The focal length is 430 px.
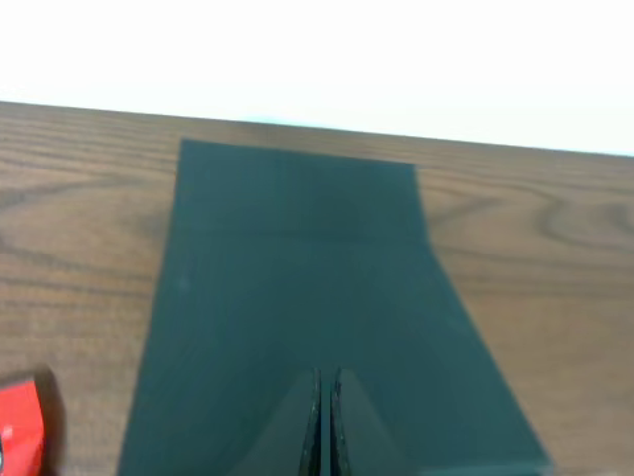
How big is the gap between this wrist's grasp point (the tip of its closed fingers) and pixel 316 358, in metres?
0.14

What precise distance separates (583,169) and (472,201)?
0.506 ft

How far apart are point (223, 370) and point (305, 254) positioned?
0.368 feet

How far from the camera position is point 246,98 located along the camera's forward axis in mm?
362

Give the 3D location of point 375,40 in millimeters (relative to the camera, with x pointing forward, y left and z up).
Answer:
(326, -45, 151)

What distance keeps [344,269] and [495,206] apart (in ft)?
0.58

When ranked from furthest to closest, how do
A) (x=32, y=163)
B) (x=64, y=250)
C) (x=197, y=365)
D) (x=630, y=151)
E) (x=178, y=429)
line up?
(x=630, y=151) > (x=32, y=163) > (x=64, y=250) > (x=197, y=365) > (x=178, y=429)

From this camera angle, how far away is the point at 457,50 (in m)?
0.34

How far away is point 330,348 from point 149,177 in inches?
7.40

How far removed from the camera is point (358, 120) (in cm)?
39.2

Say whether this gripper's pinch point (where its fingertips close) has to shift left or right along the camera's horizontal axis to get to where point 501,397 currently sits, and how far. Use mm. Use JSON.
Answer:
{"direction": "right", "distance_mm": 102}

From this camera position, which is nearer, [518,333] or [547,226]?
[518,333]

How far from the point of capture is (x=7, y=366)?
0.25m

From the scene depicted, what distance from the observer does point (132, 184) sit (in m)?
0.32

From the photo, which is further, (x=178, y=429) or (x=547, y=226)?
(x=547, y=226)

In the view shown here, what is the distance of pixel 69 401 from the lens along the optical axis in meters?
0.24

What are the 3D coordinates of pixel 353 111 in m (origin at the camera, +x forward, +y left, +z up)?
(0.384, -0.033, 0.113)

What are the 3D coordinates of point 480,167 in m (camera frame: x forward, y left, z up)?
(0.407, -0.156, 0.068)

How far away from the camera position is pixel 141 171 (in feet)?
1.06

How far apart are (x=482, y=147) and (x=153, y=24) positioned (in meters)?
0.31

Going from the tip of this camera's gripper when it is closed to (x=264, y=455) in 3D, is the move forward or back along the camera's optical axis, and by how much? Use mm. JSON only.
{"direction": "back", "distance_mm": 37}

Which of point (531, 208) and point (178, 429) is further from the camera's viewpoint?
point (531, 208)

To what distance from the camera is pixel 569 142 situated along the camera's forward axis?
443 millimetres

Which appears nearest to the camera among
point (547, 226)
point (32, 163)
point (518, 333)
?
point (32, 163)

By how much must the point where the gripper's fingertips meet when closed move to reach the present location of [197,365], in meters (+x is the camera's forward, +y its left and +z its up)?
(0.118, 0.060, -0.029)

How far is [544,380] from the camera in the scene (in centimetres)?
32.1
